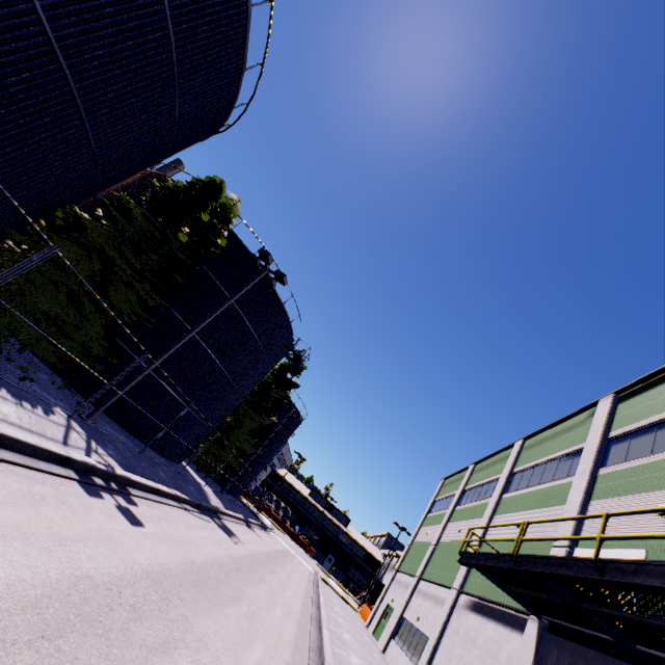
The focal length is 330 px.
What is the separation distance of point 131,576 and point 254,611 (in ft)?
17.2

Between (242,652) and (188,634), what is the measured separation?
175 cm

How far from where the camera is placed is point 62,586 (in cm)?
422

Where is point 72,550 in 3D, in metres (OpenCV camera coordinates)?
(-3.95, 3.30, 5.05)

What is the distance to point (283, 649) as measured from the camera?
8.51 m

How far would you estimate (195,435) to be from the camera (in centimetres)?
2283

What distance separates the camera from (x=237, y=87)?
13.0 meters

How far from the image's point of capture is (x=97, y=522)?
21.3 feet

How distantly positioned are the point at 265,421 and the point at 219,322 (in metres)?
19.2

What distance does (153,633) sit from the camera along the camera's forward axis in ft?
15.9

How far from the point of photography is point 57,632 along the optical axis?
356 centimetres

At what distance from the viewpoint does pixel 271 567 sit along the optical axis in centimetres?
1802

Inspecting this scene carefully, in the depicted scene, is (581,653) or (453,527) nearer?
(581,653)

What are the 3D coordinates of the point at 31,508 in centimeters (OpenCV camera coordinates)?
(-466, 273, 515)

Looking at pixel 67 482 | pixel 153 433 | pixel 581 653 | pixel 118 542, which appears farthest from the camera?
pixel 153 433

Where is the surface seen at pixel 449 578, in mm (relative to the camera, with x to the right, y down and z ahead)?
(7020, 14758, 19969)

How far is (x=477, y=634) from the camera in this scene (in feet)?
46.3

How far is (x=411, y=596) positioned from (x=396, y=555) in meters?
47.2

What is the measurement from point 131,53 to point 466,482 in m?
32.3

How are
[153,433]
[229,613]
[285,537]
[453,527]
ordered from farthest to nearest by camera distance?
[285,537] > [453,527] > [153,433] > [229,613]

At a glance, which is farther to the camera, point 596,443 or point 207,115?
point 596,443

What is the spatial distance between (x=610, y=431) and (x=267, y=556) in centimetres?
1953

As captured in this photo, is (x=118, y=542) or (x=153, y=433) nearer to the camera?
(x=118, y=542)
